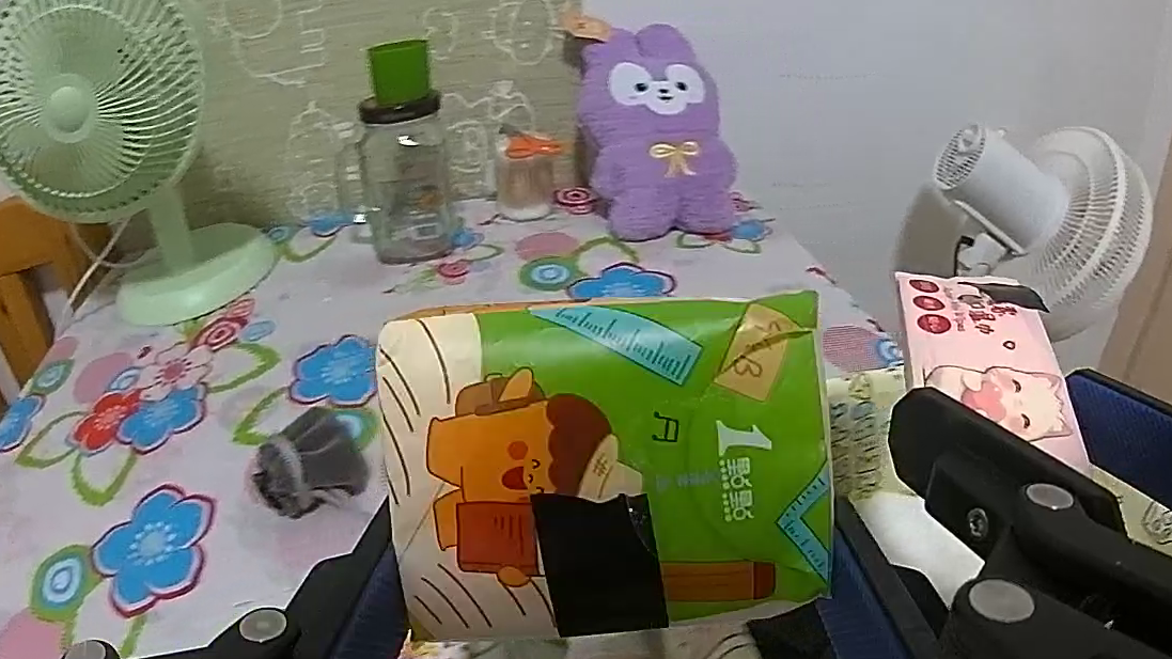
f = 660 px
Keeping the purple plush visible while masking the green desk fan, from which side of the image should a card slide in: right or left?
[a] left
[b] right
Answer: a
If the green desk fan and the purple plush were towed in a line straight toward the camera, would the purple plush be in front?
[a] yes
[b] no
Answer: b
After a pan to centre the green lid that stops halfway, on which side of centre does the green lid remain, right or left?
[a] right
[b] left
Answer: b
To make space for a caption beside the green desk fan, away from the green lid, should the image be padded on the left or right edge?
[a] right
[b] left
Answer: b
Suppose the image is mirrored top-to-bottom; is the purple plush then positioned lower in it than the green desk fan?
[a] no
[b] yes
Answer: a
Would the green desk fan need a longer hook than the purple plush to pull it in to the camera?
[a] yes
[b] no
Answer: b
